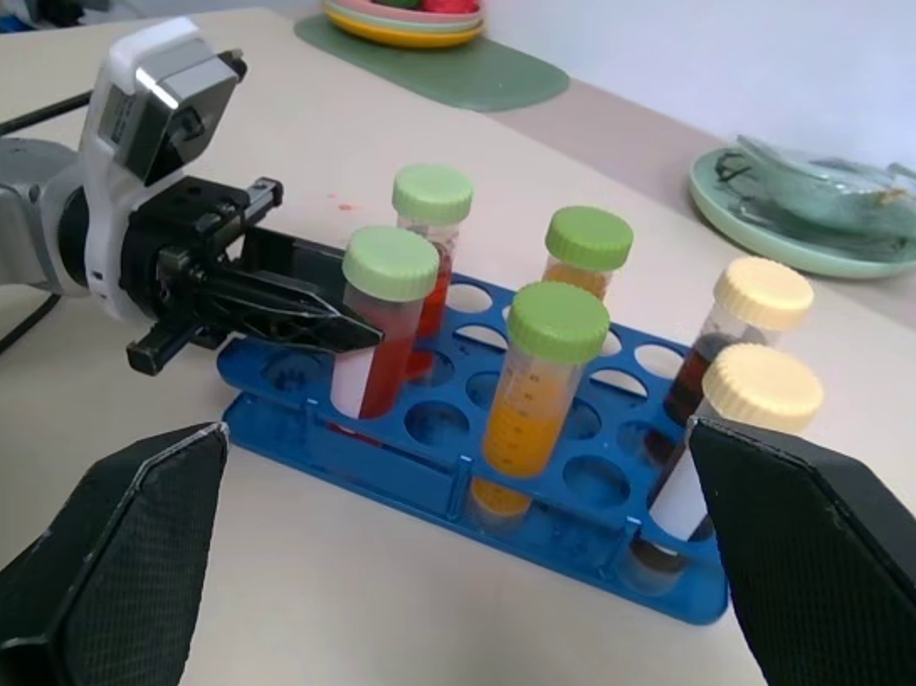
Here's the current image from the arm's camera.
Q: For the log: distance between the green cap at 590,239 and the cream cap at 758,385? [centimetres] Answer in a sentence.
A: The cream cap at 758,385 lies at a distance from the green cap at 590,239 of about 9.1 cm.
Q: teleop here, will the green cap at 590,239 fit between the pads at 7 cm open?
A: yes
